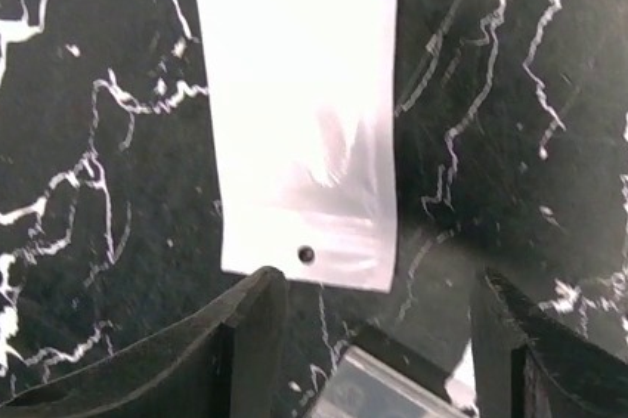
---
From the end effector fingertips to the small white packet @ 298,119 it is 2.7 inches.
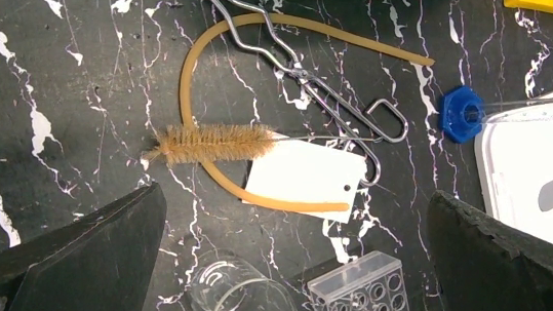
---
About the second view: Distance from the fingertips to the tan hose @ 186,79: 7.7 inches.
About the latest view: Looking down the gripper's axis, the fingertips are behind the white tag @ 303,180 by 5.0 inches.
